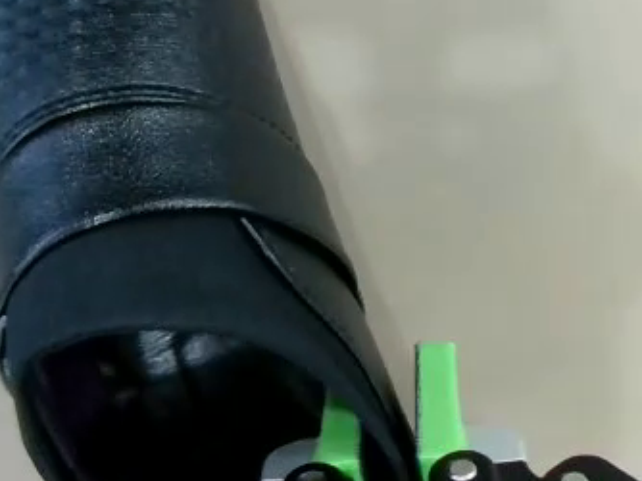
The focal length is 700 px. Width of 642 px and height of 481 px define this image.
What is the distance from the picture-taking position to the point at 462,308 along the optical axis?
202mm

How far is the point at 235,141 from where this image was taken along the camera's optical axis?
0.115 metres

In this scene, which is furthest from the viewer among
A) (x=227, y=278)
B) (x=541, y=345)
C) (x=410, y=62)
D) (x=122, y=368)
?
(x=541, y=345)

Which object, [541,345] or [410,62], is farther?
[541,345]

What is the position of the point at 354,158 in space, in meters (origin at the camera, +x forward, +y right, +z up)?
(0.191, 0.009, 0.022)

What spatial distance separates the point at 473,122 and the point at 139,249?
11.6 cm

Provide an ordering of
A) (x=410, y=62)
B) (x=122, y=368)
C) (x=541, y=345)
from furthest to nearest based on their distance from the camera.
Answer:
(x=541, y=345)
(x=410, y=62)
(x=122, y=368)

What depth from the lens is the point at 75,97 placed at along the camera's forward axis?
114 mm

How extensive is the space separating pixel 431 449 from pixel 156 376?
0.186 ft

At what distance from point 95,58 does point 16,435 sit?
0.498 feet

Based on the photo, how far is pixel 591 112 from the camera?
7.35 inches

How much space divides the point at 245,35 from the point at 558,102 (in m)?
0.098

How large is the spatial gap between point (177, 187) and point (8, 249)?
32mm

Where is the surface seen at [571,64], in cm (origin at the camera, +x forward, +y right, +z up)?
(18.3, 7.0, 4.9)

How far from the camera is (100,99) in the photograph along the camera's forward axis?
0.372 ft

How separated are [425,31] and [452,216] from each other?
0.052m

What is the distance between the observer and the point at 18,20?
0.121m

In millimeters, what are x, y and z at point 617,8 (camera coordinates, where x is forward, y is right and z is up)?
(179, 84, 66)

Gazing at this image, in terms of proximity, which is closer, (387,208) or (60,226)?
(60,226)

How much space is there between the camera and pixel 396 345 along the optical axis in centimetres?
20.4

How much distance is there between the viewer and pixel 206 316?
0.097 m

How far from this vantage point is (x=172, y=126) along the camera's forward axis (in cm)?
11.2

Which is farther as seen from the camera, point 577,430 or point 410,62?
point 577,430
